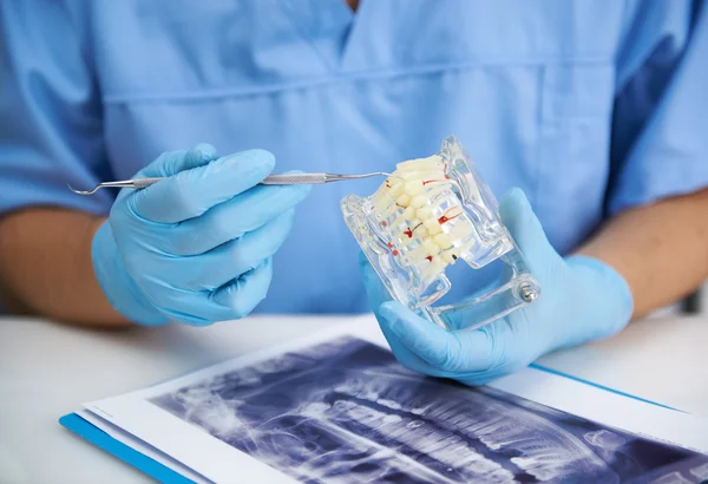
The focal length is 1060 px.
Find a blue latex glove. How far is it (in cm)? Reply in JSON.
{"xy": [522, 331], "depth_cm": 56.2}
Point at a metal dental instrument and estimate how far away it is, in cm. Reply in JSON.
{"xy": [266, 181], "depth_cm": 55.1}
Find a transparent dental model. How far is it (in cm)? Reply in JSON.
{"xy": [440, 240], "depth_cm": 51.9}
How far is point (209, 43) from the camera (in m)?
0.683
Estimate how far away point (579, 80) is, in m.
0.700
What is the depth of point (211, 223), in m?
0.555
